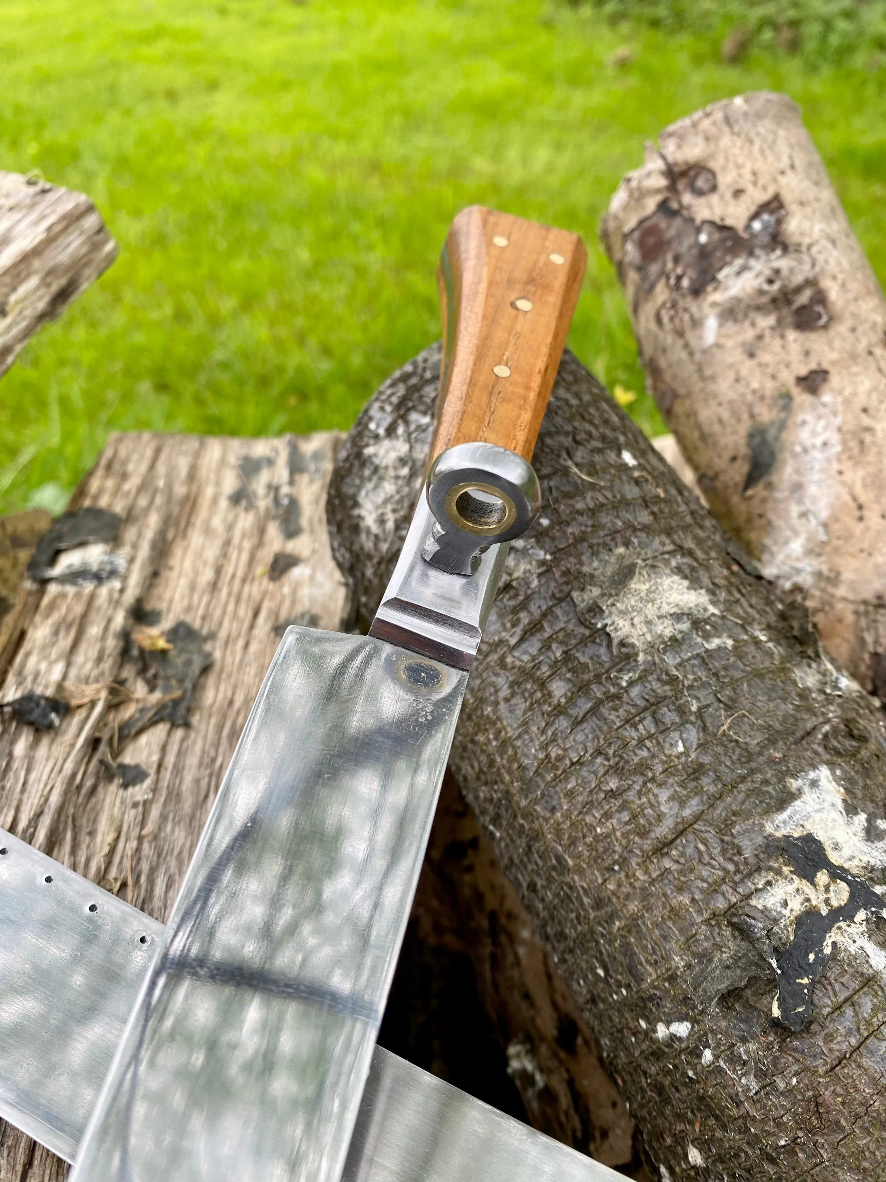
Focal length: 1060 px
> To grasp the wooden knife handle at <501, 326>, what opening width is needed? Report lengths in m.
0.052 m.
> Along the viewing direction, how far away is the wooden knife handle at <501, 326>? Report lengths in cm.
43.9 cm.
